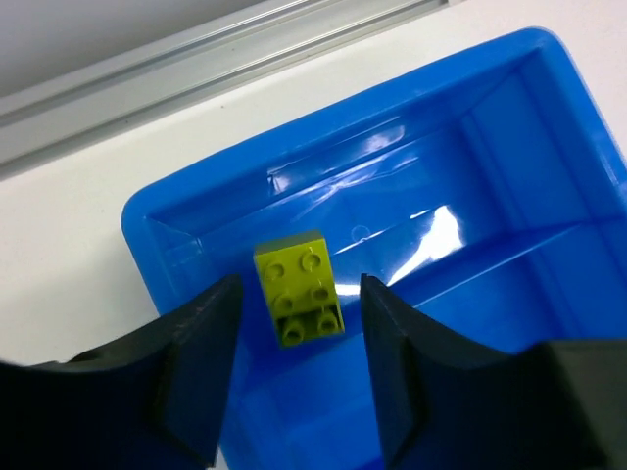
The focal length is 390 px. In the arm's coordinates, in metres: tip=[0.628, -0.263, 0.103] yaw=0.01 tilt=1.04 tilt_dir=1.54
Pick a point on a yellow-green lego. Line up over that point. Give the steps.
Yellow-green lego: pixel (298, 288)
Where the gripper would land: (298, 285)
Error right in the image ≈ -0.001 m
Error up in the image ≈ -0.001 m
Image right, in the arm's axes = (cos(yaw), sin(yaw)) = (cos(0.01), sin(0.01)) = (1.000, 0.010)
Image up, in the arm's axes = (-sin(yaw), cos(yaw)) = (-0.010, 1.000)
Move = error right × image right + error up × image up = -0.001 × (1.000, 0.010) + (-0.001) × (-0.010, 1.000) = (-0.001, -0.001) m
Goal = tip + move = (0.628, -0.263) + (-0.001, -0.001) = (0.627, -0.264) m
Length of the move = √((-0.001)² + (-0.001)²) = 0.001 m
Lined up before the move (within 0.02 m)? 0.001 < 0.02, so yes
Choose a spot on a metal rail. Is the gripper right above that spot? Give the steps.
Metal rail: pixel (196, 69)
Where the gripper would land: (298, 285)
Error right in the image ≈ -0.063 m
Error up in the image ≈ 0.136 m
Image right, in the arm's axes = (cos(yaw), sin(yaw)) = (cos(0.01), sin(0.01)) = (1.000, 0.010)
Image up, in the arm's axes = (-sin(yaw), cos(yaw)) = (-0.010, 1.000)
Move = error right × image right + error up × image up = -0.063 × (1.000, 0.010) + 0.136 × (-0.010, 1.000) = (-0.064, 0.135) m
Goal = tip + move = (0.628, -0.263) + (-0.064, 0.135) = (0.564, -0.128) m
Length of the move = √((-0.064)² + 0.135²) = 0.149 m
Lined up (within 0.02 m)? 0.149 ≥ 0.02, so no
